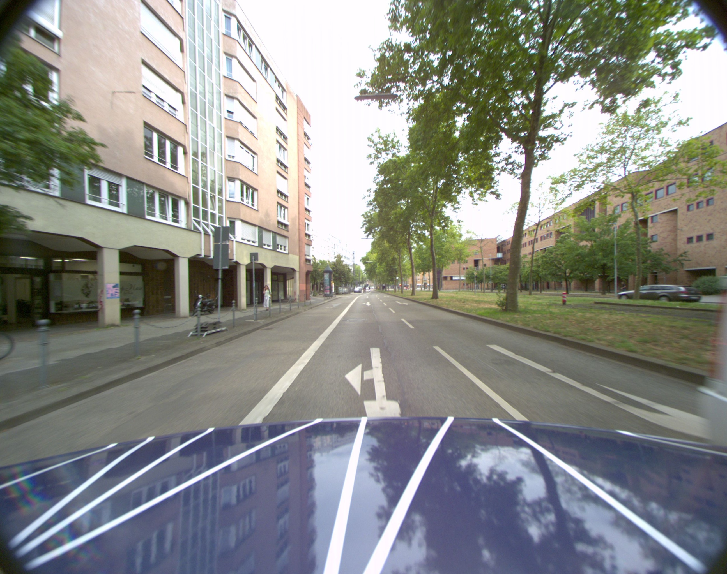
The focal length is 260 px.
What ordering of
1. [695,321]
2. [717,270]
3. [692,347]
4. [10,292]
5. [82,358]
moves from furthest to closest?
[717,270] > [10,292] > [695,321] > [82,358] > [692,347]

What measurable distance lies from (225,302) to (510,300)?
1949 cm

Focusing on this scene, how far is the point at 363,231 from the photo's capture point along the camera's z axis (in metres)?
34.4

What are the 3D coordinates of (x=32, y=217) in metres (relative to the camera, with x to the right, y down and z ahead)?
(-10.34, -2.26, 7.93)

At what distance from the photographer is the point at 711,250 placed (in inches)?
1254

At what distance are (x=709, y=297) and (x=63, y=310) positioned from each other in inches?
1463

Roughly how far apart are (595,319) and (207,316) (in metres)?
18.3

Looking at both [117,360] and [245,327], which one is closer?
[117,360]

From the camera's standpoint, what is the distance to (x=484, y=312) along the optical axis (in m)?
12.5

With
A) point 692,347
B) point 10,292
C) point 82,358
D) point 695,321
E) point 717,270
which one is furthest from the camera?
point 717,270

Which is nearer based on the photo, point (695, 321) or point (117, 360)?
point (117, 360)

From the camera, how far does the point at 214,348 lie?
7.26 meters

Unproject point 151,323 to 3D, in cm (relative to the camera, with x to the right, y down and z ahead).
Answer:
(-989, 157, 1186)

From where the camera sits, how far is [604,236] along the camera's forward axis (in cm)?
3182

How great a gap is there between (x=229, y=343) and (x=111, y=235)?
7085 millimetres

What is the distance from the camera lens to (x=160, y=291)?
1434 cm

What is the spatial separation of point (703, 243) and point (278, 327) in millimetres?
52531

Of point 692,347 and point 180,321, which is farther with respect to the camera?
point 180,321

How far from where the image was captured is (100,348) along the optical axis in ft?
23.2

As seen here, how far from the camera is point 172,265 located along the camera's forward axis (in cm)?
1502

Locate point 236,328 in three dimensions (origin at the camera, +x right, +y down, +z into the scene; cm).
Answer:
(-520, 158, 1036)

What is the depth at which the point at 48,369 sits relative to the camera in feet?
17.6

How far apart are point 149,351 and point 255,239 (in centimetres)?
1358
